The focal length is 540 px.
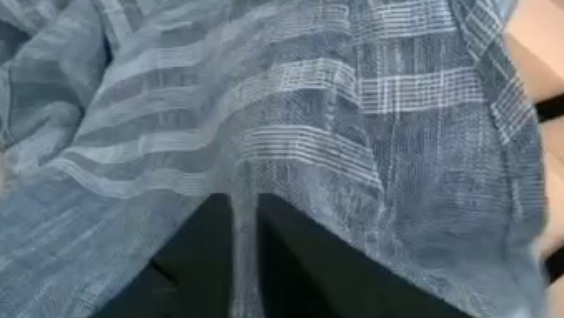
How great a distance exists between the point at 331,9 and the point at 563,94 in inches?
10.16

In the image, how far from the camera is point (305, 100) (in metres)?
0.132

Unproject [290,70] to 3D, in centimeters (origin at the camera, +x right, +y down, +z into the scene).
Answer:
(0.2, -2.2, 13.7)

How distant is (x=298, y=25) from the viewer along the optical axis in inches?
5.62

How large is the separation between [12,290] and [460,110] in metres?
0.127

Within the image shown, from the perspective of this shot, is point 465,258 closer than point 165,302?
No

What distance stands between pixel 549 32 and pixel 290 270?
1.065 feet

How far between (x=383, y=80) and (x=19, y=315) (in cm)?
11.3

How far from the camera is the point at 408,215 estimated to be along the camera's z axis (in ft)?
0.452

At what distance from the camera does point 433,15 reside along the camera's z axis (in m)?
0.135

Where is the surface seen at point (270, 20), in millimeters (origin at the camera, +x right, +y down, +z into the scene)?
(-4, -39, 150)

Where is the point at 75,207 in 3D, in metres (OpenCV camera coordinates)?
(-0.065, 0.015, 0.165)

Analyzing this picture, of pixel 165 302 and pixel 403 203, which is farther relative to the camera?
pixel 403 203

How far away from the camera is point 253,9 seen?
158 mm

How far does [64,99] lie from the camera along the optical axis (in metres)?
0.229

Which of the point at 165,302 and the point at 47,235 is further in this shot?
the point at 47,235

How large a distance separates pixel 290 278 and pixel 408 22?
3.14 inches

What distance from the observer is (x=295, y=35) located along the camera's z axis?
0.465 feet

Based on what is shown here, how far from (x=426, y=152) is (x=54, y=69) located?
0.545ft

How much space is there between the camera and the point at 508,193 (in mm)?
139

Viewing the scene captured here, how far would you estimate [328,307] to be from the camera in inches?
2.66
